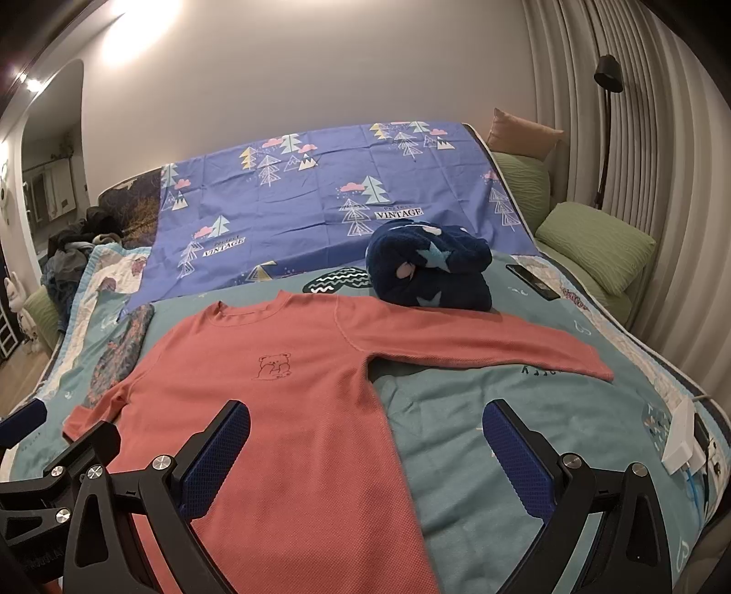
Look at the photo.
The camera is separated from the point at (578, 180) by 97.3cm.
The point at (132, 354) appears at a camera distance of 42.1cm.
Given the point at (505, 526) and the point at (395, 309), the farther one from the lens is the point at (395, 309).
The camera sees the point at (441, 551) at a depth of 15.0cm.
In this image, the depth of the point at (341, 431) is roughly 24.1cm.
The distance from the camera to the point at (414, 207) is 91.1cm.
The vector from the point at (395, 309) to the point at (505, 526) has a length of 30.9cm.
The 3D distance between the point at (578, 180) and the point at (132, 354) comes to 179.0cm.
